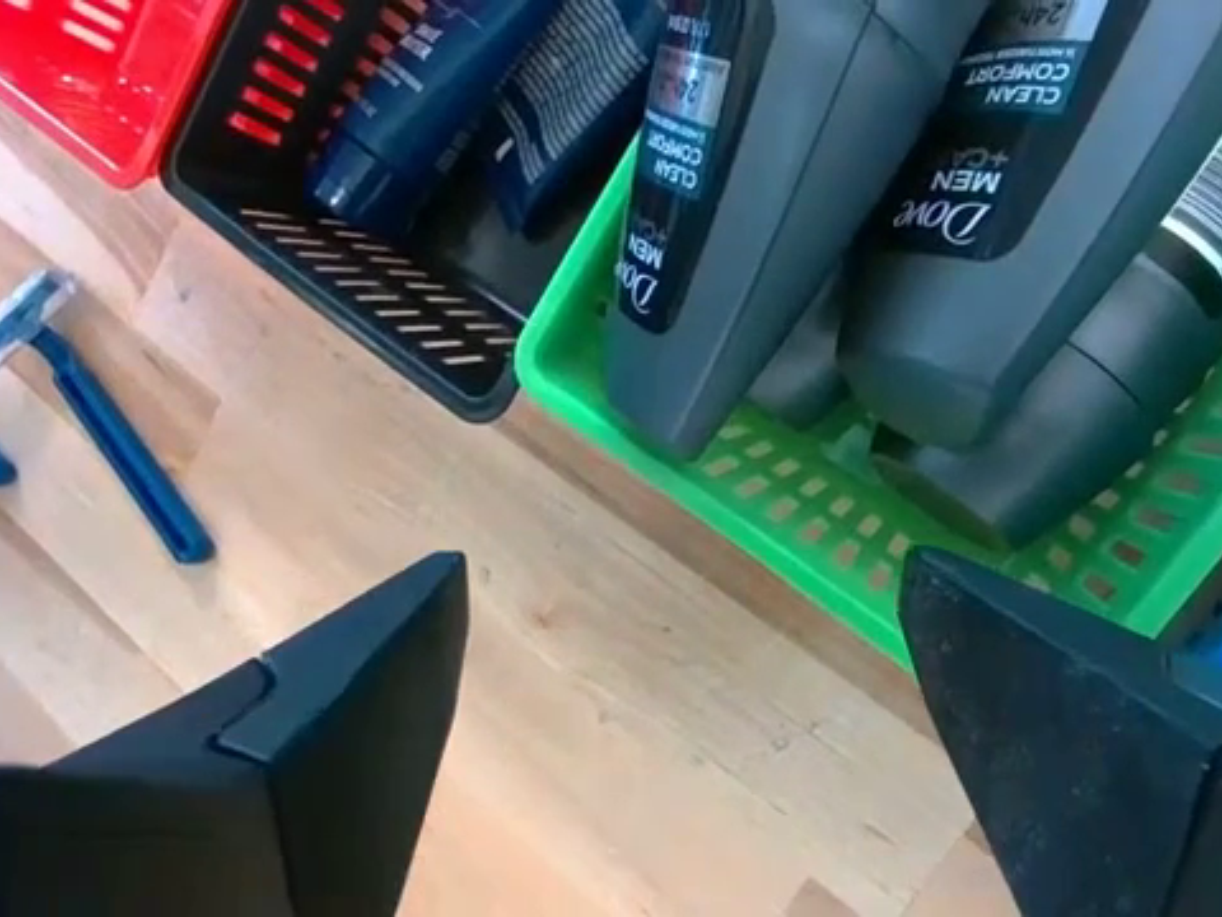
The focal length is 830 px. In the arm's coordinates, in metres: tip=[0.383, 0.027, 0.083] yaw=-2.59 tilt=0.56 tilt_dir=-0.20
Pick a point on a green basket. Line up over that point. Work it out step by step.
Green basket: pixel (884, 546)
Spot straight below the gripper: (769, 573)
Error right in the image: about 0.015 m
Error up in the image: about 0.003 m
Image right, in the arm's axes = (cos(yaw), sin(yaw)) = (cos(-2.59), sin(-2.59)) = (-0.852, -0.524)
Image up, in the arm's axes = (-sin(yaw), cos(yaw)) = (0.524, -0.852)
Move = error right * image right + error up * image up = 0.015 * (-0.852, -0.524) + 0.003 * (0.524, -0.852) = (-0.011, -0.010) m
Goal = tip + move = (0.383, 0.027) + (-0.011, -0.010) = (0.372, 0.017) m
Distance to move = sqrt((-0.011)^2 + (-0.010)^2) = 0.015 m
Lined up to begin with (within 0.02 m)? 0.015 < 0.02, so yes
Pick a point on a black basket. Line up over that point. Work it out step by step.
Black basket: pixel (362, 294)
Spot straight below the gripper: (769, 573)
Error right in the image: about -0.095 m
Error up in the image: about 0.057 m
Image right, in the arm's axes = (cos(yaw), sin(yaw)) = (cos(-2.59), sin(-2.59)) = (-0.852, -0.524)
Image up, in the arm's axes = (-sin(yaw), cos(yaw)) = (0.524, -0.852)
Move = error right * image right + error up * image up = -0.095 * (-0.852, -0.524) + 0.057 * (0.524, -0.852) = (0.111, 0.001) m
Goal = tip + move = (0.383, 0.027) + (0.111, 0.001) = (0.494, 0.028) m
Distance to move = sqrt(0.111^2 + 0.001^2) = 0.111 m
Lined up to begin with (within 0.02 m)? 0.111 >= 0.02, so no
